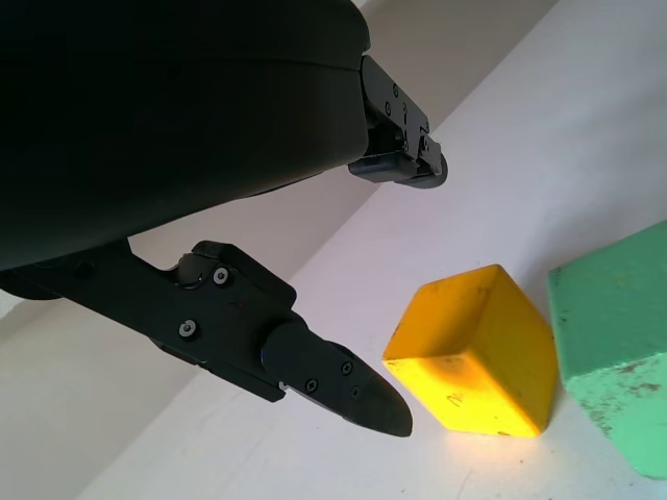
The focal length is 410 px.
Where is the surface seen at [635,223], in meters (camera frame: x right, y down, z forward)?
(0.155, -0.012, 0.208)

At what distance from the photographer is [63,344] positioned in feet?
1.686

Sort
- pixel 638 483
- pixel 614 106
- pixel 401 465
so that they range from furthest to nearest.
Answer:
pixel 614 106, pixel 401 465, pixel 638 483

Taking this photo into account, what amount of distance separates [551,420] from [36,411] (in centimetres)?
59.4

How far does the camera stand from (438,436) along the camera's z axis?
0.197 metres

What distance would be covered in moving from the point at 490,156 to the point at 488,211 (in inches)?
3.13

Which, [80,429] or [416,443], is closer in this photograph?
[416,443]

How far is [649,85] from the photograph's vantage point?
0.886ft

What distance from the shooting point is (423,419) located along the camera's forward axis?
21.0 centimetres

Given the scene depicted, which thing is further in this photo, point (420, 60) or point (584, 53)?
point (420, 60)

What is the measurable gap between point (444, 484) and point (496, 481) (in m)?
0.024

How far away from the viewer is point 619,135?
10.16 inches

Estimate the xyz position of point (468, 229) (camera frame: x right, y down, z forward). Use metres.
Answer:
(0.099, -0.012, 0.300)

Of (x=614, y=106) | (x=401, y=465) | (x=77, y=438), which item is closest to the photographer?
(x=401, y=465)

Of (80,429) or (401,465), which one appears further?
(80,429)

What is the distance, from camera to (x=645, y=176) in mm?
224

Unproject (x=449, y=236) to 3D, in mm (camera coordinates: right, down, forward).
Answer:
(88, -7, 310)

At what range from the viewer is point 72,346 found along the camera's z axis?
51.8 centimetres

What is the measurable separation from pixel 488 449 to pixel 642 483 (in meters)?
0.056

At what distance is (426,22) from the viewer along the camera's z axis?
0.615 m

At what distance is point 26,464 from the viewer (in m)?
0.511

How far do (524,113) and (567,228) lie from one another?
0.176 meters

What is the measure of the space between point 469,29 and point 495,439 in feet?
2.084
